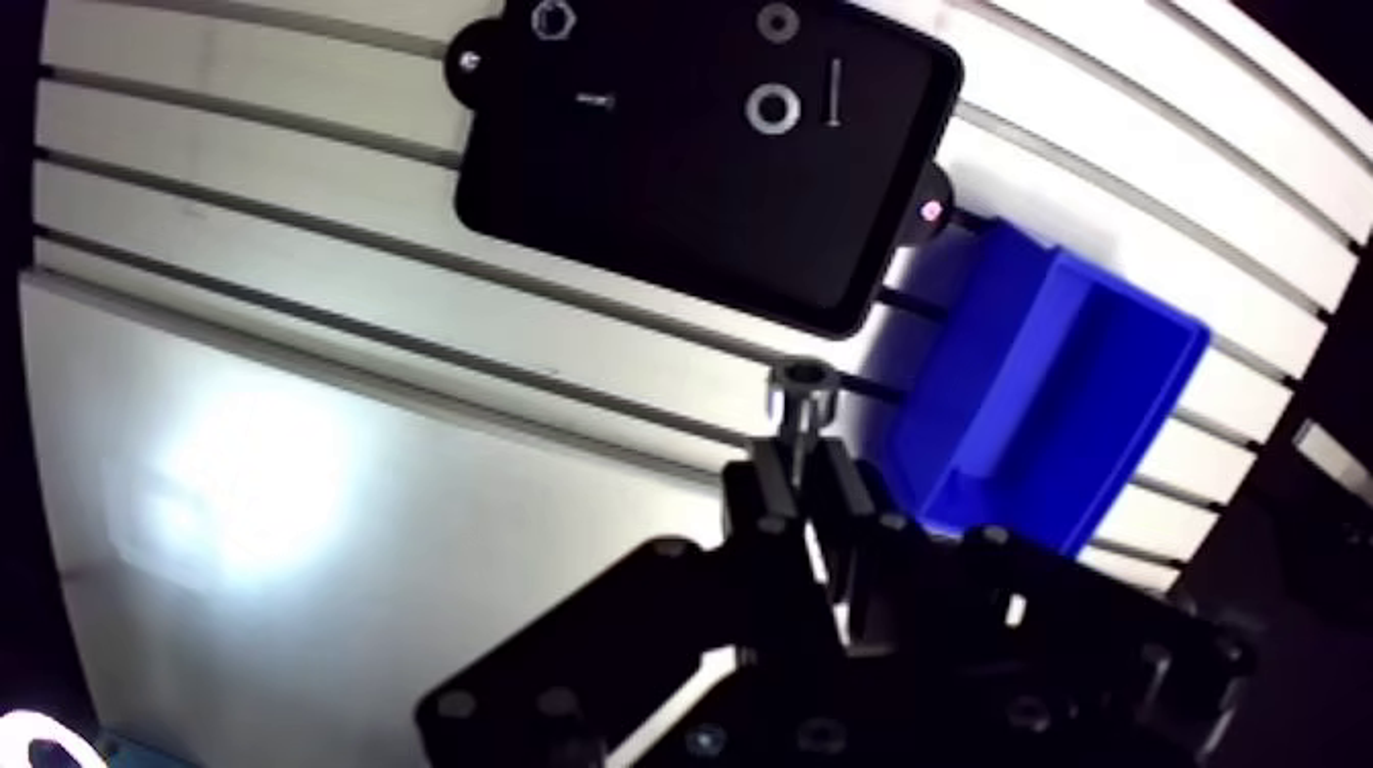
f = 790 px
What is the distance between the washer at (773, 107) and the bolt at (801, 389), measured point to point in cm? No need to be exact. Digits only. 21
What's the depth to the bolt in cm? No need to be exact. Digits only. 16
